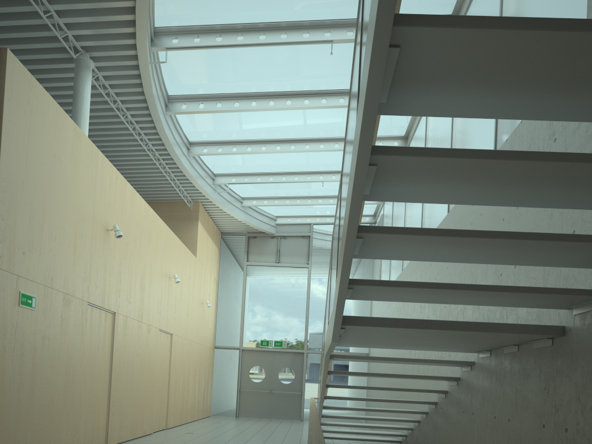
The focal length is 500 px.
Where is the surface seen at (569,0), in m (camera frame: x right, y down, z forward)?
(1.98, -1.52, 4.24)

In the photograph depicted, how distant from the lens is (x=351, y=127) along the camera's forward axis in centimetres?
293

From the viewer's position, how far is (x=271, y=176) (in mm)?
12836

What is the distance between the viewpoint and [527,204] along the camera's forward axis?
250 cm

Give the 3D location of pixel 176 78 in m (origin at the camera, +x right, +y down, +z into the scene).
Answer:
(-1.91, -2.18, 9.02)

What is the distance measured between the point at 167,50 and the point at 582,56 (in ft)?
22.7

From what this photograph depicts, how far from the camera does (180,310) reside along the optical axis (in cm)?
1113

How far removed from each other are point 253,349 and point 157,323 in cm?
587

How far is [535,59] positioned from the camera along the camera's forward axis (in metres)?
1.80

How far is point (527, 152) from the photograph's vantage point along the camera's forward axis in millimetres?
2096

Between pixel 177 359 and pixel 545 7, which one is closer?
pixel 545 7

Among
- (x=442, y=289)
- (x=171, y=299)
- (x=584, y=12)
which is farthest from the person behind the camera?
(x=171, y=299)

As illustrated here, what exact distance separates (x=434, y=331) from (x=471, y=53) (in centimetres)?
209

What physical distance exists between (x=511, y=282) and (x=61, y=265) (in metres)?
4.90

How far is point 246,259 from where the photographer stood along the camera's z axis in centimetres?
1571

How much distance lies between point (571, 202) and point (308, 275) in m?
13.2

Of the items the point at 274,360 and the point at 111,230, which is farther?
the point at 274,360

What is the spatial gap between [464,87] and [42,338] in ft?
16.8

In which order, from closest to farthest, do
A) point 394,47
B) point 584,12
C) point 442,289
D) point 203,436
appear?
1. point 394,47
2. point 442,289
3. point 584,12
4. point 203,436

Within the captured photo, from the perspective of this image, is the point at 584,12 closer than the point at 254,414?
Yes

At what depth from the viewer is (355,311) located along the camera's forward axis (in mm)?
15132

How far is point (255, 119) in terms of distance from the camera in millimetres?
10353

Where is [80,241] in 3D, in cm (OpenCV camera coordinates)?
(-273, 26, 654)
